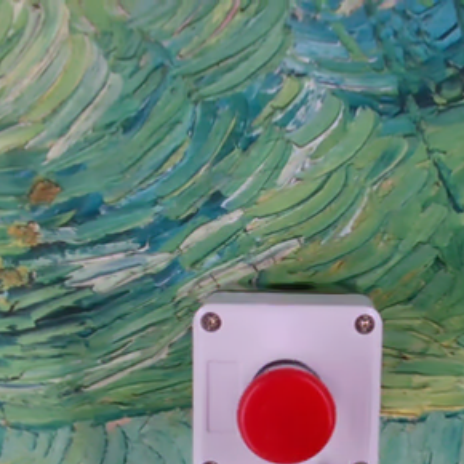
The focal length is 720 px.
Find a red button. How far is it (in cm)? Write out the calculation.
Pixel: (285, 407)
Edges: (239, 415), (335, 415)
Size in pixels = 335 − 239 = 96 px
Real size ≈ 3.4 cm
Distance = focal length × real size ÷ size in pixels = 720 × 3.4 ÷ 96 = 25.5 cm
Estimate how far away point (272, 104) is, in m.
0.327
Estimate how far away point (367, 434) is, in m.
0.281
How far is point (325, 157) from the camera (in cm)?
33.2
